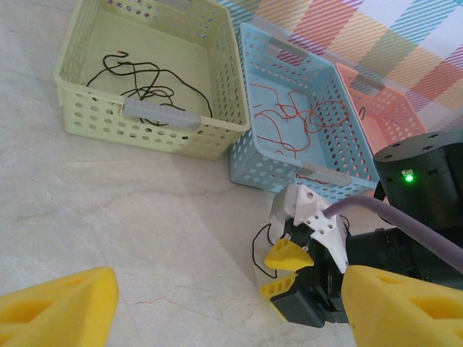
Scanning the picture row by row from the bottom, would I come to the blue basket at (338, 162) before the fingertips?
No.
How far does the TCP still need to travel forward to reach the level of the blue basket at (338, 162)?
36.8 cm more.
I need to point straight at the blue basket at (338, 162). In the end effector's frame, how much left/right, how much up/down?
You'd move 18.6 cm to the right and 11.8 cm down.
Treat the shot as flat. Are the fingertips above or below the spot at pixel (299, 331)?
In the shot, the fingertips are above the spot at pixel (299, 331).
